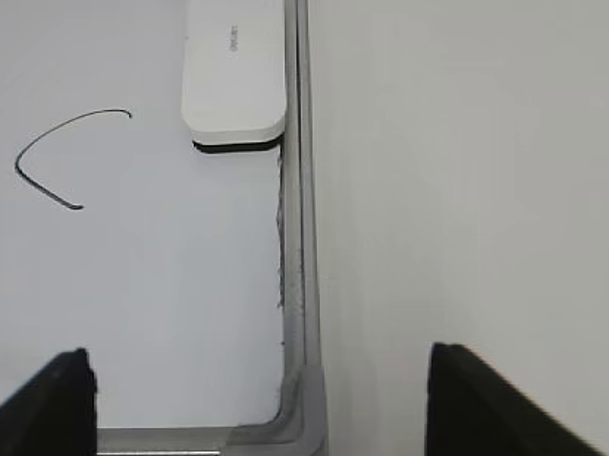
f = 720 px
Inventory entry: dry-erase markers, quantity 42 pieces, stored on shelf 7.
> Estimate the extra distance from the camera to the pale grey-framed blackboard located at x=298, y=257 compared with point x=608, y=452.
5.3 cm
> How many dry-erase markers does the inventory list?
42 pieces
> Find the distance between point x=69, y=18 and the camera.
50.7 cm
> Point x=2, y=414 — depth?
9.3 cm
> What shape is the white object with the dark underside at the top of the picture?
A rounded rectangle
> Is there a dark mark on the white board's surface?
Yes, there is a dark curved line on the board.
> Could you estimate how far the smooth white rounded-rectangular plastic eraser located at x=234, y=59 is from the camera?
46.1 cm
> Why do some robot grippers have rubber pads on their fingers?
Rubber pads add friction, so the gripper can hold things without them slipping.
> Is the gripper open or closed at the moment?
Open
